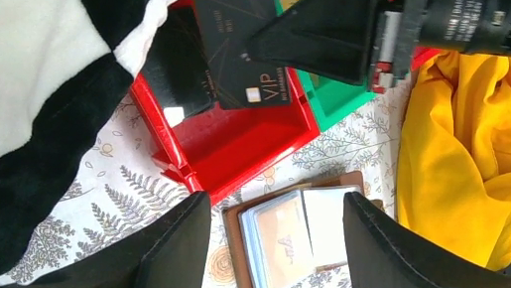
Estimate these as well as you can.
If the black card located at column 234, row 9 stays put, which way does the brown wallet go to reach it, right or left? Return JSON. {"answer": "left"}
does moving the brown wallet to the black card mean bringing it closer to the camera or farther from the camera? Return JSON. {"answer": "closer"}
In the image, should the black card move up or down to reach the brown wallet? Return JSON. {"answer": "down"}
